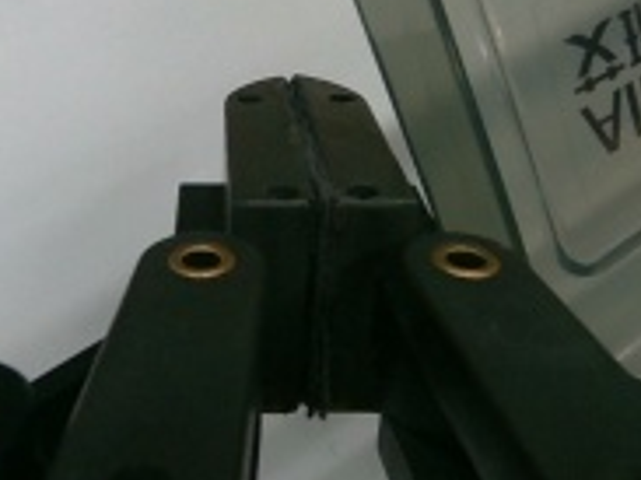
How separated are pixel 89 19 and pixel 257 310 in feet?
0.381

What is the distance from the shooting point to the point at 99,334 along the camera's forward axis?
5.28 inches

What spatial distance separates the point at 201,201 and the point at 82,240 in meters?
0.056

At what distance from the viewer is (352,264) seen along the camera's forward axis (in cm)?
8.6

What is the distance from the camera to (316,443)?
0.133 m

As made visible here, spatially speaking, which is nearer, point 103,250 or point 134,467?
point 134,467

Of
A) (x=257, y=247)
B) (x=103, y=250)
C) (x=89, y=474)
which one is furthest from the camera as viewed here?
(x=103, y=250)

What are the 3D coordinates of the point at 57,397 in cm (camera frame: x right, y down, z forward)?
(-2.4, 1.4, 6.9)

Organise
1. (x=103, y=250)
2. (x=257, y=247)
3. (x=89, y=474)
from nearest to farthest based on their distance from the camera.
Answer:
(x=89, y=474) → (x=257, y=247) → (x=103, y=250)

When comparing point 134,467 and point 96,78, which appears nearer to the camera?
point 134,467

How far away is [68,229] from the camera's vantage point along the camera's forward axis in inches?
5.56

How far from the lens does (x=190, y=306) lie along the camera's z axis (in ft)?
0.232

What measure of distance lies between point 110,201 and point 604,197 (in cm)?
8.7

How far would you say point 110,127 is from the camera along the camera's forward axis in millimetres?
152

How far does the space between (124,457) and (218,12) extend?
0.436 ft

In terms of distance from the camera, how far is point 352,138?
99 millimetres

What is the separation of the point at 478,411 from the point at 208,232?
0.034 meters

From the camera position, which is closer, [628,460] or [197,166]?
[628,460]

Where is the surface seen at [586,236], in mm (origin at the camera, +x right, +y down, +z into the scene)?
(40, -1, 121)

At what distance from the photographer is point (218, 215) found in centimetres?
9.2

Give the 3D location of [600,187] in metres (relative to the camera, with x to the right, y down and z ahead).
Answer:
(0.042, -0.008, 0.121)

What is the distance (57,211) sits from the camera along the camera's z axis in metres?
0.142
